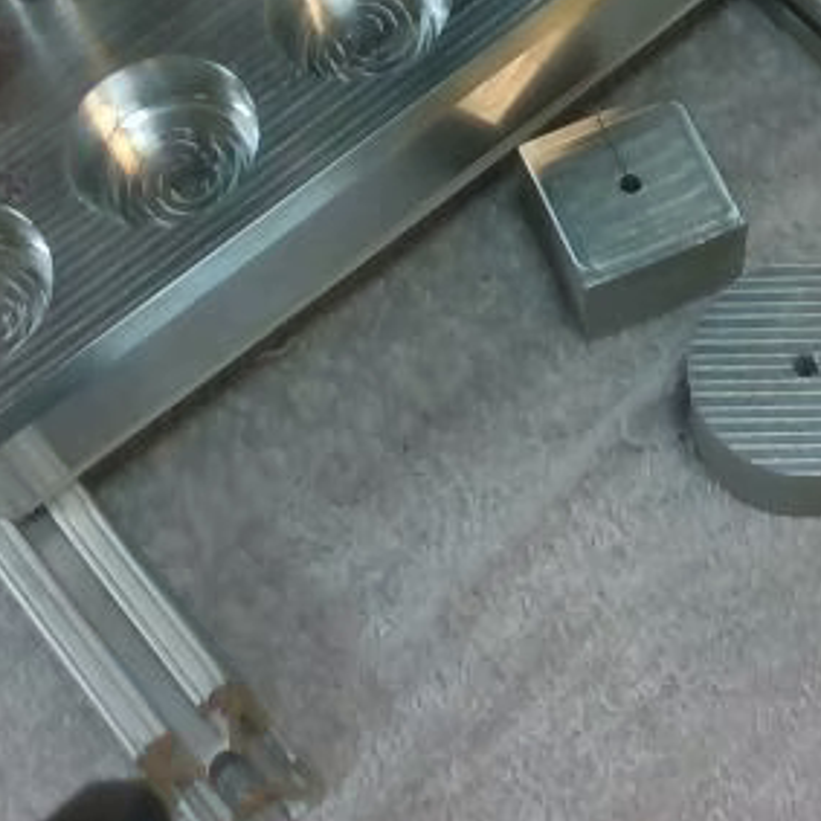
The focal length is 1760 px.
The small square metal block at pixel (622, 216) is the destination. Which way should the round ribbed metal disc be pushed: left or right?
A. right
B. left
B. left
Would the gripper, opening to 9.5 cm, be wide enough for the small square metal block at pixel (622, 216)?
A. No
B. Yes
B. Yes
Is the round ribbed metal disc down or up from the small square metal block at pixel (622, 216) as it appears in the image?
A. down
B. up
A. down
